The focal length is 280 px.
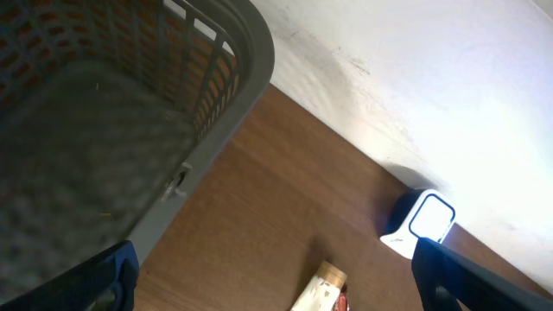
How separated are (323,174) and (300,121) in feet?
0.382

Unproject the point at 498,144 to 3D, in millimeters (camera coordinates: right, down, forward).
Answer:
(333, -19, 416)

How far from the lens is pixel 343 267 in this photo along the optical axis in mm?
523

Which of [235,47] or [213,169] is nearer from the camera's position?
[235,47]

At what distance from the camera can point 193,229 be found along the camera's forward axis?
45.4cm

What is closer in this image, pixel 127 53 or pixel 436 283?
pixel 436 283

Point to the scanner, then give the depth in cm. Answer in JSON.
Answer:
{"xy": [421, 222], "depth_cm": 51.8}

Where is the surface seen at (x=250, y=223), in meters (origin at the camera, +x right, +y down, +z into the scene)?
(-0.047, 0.115, 0.488)

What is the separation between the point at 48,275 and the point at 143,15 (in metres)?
0.343

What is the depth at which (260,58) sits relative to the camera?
24.4 centimetres

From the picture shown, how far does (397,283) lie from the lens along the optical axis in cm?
55.2

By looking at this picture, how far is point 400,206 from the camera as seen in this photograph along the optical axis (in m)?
0.572

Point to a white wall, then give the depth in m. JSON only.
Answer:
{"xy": [448, 78], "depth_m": 0.371}

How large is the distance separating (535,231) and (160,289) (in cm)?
68.1

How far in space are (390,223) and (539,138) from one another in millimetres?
277

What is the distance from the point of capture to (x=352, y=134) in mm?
577

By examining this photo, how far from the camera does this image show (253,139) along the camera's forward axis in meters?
0.529

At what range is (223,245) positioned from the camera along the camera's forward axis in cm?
46.3

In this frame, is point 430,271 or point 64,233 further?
point 64,233
